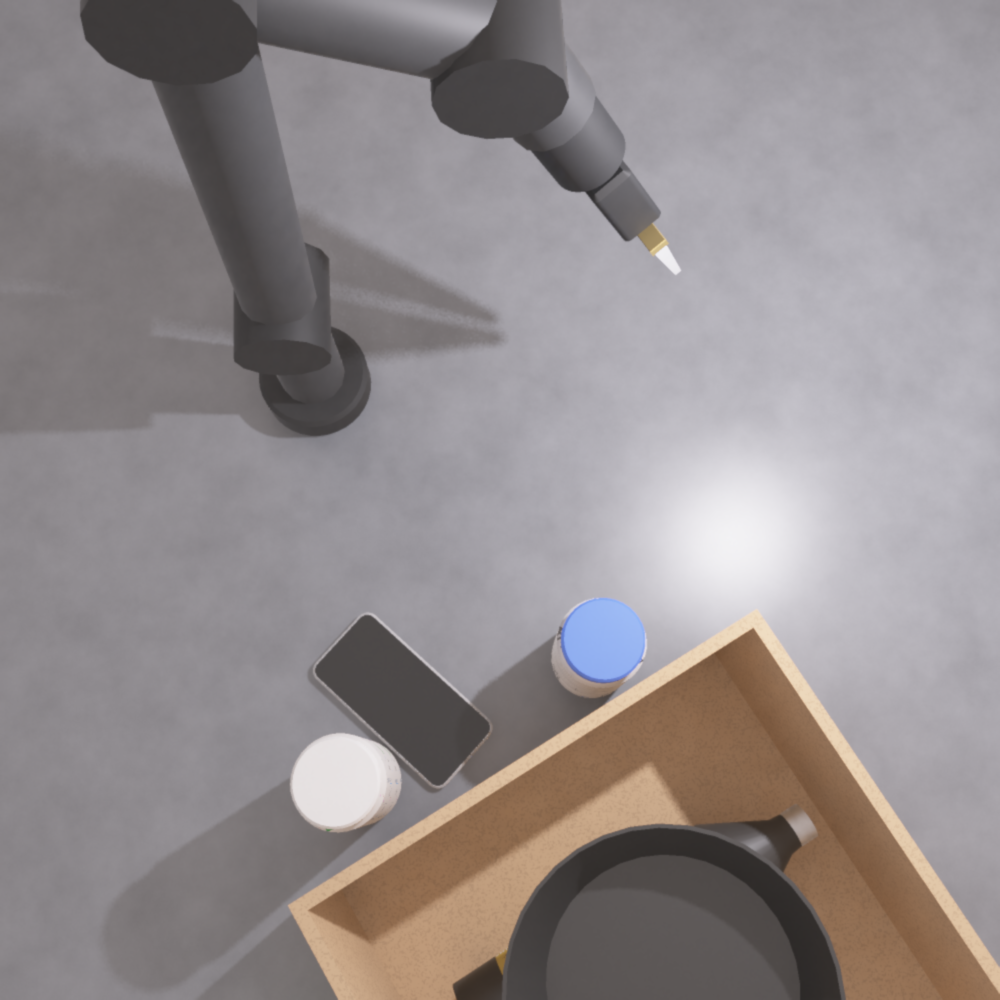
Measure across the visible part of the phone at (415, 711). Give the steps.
Physical span ~ 15.5 cm
Endpoints: (337, 639), (467, 759)
Span in the image = sqrt((467 - 337)**2 + (759 - 639)**2) = 177 px
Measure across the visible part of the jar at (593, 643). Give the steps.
Physical span ~ 6.7 cm
Endpoints: (566, 616), (628, 678)
Span in the image = sqrt((628 - 566)**2 + (678 - 616)**2) = 88 px
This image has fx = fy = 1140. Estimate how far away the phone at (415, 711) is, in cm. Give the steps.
Depth = focal length * physical span / span in the image = 1140 * 15.5 / 177 = 99.8 cm
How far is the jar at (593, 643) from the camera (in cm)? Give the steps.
Depth = focal length * physical span / span in the image = 1140 * 6.7 / 88 = 86.8 cm
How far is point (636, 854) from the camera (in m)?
0.854
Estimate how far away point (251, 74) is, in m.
0.579
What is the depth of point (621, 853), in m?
0.848
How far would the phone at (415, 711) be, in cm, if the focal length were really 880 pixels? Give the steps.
Depth = focal length * physical span / span in the image = 880 * 15.5 / 177 = 77.1 cm
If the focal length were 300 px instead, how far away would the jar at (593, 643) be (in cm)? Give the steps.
Depth = focal length * physical span / span in the image = 300 * 6.7 / 88 = 22.8 cm
